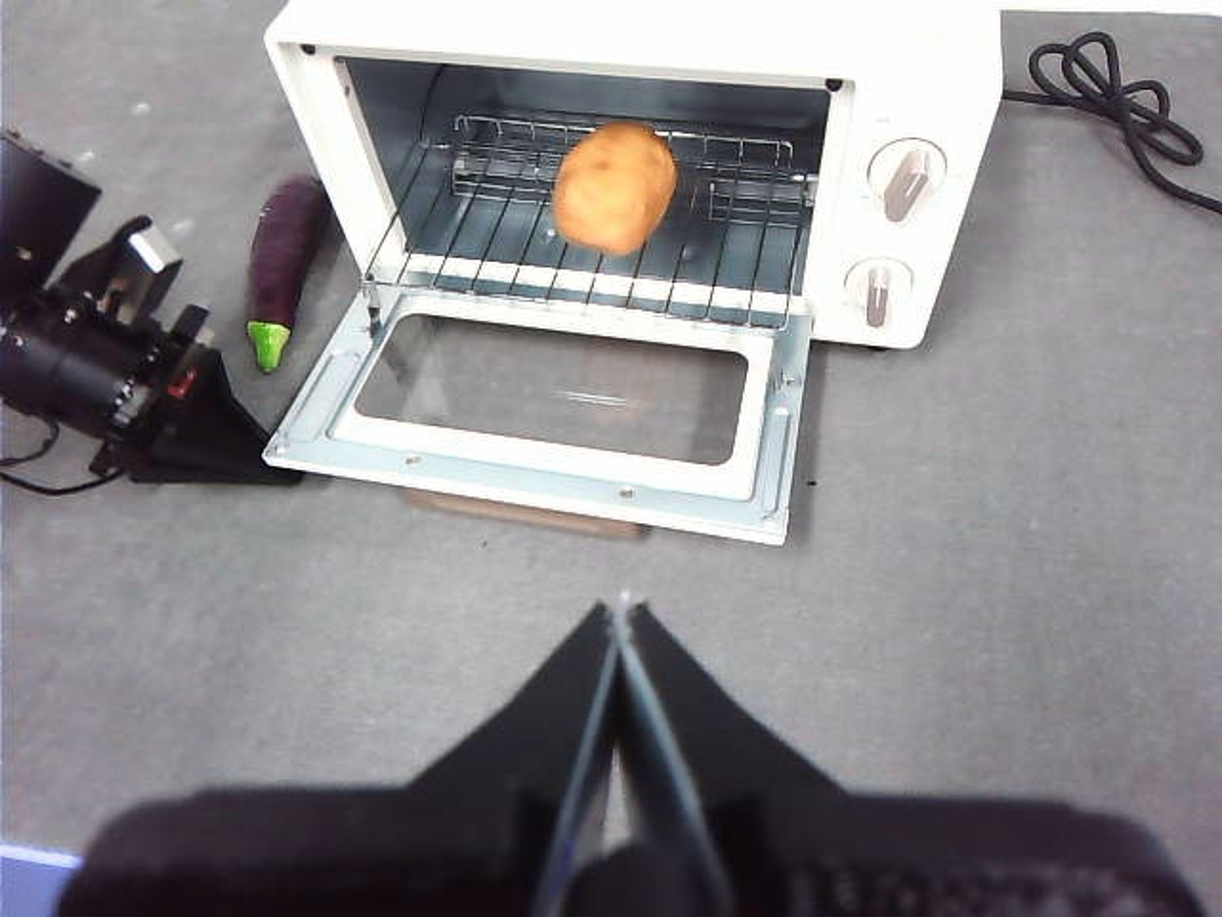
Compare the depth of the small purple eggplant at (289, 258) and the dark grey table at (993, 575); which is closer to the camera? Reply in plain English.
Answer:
The dark grey table, by the look of it.
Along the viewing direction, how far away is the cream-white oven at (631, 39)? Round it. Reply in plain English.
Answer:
41 centimetres or so.
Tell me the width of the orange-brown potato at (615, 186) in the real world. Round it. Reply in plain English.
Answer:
Somewhere near 7 centimetres.
